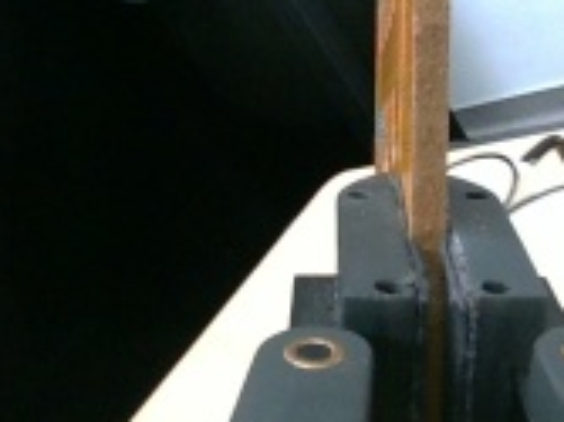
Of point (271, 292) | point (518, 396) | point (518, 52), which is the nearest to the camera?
point (518, 396)

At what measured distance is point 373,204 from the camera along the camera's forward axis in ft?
0.363

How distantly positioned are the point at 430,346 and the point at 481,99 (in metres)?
1.936

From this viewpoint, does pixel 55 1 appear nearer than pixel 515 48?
Yes

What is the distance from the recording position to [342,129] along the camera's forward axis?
1.816 metres

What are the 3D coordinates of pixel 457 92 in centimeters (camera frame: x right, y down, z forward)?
(48.1, -32.2, 195.2)

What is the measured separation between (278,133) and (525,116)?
2.114 ft

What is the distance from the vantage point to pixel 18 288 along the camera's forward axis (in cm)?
140.8

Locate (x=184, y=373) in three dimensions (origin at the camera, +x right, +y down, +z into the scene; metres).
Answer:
(-0.082, 0.139, 0.645)

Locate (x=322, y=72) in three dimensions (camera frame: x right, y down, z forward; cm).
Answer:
(9.9, -32.4, 170.7)

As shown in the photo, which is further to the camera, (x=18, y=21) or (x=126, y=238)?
(x=126, y=238)

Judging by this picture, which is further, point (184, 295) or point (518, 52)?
point (518, 52)

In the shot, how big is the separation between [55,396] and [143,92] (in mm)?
638

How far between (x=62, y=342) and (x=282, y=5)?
84.7 cm

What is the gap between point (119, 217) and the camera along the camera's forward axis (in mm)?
1544

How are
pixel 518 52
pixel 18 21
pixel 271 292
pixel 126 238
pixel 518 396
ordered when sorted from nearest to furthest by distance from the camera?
1. pixel 518 396
2. pixel 271 292
3. pixel 18 21
4. pixel 126 238
5. pixel 518 52

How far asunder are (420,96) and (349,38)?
1640 millimetres

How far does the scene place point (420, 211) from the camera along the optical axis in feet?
0.286

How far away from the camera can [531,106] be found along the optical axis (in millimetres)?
1823

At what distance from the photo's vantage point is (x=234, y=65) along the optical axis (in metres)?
1.724

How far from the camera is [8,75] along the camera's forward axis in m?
1.421

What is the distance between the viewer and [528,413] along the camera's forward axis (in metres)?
0.071

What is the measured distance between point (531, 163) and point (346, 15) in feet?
4.286
